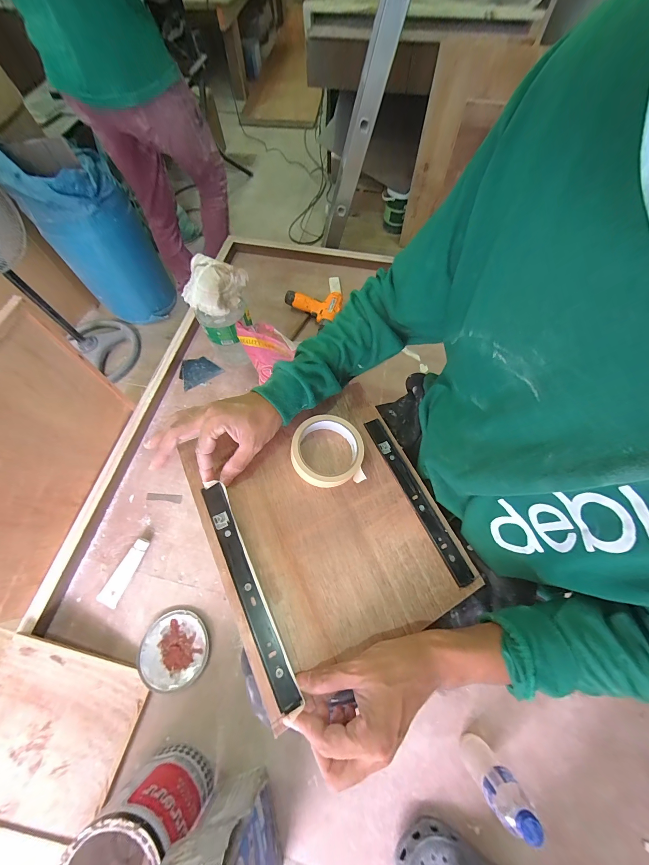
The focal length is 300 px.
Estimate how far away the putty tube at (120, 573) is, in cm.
73.2
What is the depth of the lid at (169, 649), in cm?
67.6
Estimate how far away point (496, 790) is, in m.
0.49
